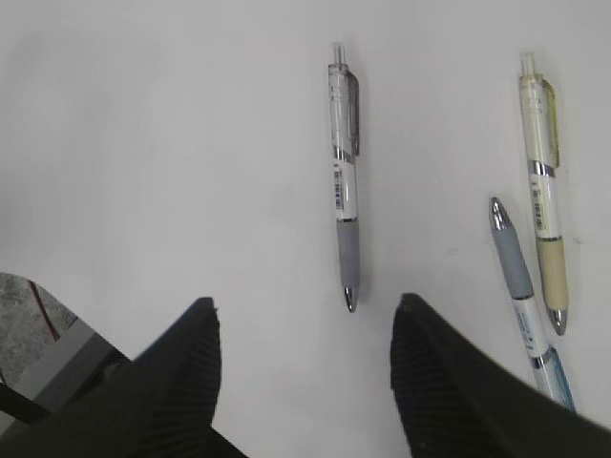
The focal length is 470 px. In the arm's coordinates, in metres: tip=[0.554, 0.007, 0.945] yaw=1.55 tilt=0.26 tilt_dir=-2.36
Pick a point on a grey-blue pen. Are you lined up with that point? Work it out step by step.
Grey-blue pen: at (546, 363)
Spot straight below the gripper: (347, 193)
Gap right in the image ≈ 0.111 m
Gap up in the image ≈ -0.089 m
Image right, in the arm's axes = (cos(yaw), sin(yaw)) = (cos(1.55), sin(1.55)) = (0.021, 1.000)
Image up, in the arm's axes = (-sin(yaw), cos(yaw)) = (-1.000, 0.021)
Move = gap right * image right + gap up * image up = 0.111 * (0.021, 1.000) + (-0.089) * (-1.000, 0.021) = (0.091, 0.109) m
Target = tip + move = (0.554, 0.007) + (0.091, 0.109) = (0.645, 0.116) m
Distance to move = sqrt(0.091^2 + 0.109^2) = 0.142 m
Lined up (within 0.02 m)? 0.142 >= 0.02, so no
